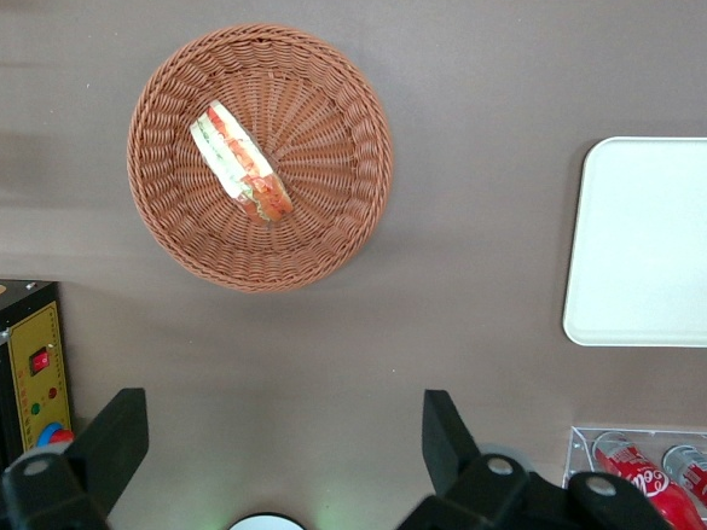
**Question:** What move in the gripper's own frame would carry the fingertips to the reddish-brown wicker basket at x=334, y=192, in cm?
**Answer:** right: 3 centimetres / up: 5 centimetres / forward: 42 centimetres

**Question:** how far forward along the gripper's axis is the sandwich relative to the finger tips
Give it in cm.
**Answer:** approximately 32 centimetres

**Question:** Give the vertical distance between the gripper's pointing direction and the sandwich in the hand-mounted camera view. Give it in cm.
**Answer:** up: 8 centimetres

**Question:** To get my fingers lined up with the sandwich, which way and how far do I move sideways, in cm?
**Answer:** left: 7 centimetres

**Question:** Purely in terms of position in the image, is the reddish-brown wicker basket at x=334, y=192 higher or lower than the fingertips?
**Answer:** higher

